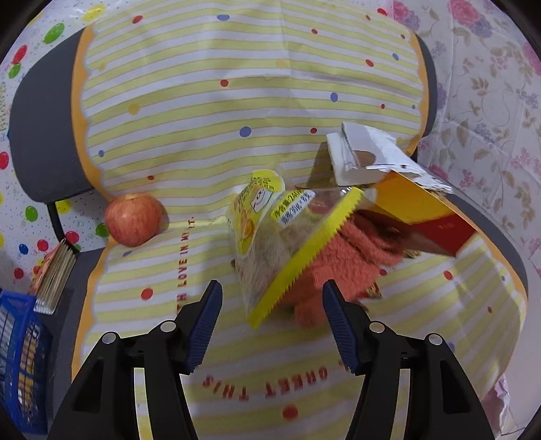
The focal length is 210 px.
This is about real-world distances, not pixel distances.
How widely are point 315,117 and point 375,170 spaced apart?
0.144 m

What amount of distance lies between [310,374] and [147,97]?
1.004 ft

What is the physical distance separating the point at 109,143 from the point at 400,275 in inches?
14.54

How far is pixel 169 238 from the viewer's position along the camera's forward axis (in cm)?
24.8

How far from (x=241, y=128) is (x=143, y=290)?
8.52 inches

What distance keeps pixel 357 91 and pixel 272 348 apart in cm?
33.6

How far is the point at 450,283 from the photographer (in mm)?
171

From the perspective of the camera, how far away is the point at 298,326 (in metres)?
0.144

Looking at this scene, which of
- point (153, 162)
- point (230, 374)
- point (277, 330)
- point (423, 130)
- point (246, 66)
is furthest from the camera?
point (423, 130)

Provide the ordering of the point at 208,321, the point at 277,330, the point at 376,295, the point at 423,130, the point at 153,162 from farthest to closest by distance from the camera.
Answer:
the point at 423,130
the point at 153,162
the point at 376,295
the point at 277,330
the point at 208,321

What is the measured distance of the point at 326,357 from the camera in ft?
0.407

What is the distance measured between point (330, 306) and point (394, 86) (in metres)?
0.363

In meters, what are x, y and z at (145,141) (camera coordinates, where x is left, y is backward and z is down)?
(0.149, -0.213, -0.097)

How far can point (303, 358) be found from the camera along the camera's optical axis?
124mm

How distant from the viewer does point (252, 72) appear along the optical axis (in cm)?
20.6

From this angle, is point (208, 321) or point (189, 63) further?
point (189, 63)

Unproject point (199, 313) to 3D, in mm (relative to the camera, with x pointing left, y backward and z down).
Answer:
(30, -82, 40)

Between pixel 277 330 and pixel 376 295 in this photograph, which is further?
pixel 376 295

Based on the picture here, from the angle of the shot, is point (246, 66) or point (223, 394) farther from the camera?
point (246, 66)

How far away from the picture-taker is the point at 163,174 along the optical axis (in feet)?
0.819

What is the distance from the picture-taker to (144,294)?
18.0 cm

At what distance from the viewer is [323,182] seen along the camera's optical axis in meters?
0.338

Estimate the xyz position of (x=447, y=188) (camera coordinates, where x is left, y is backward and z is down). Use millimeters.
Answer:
(-170, -152, -33)
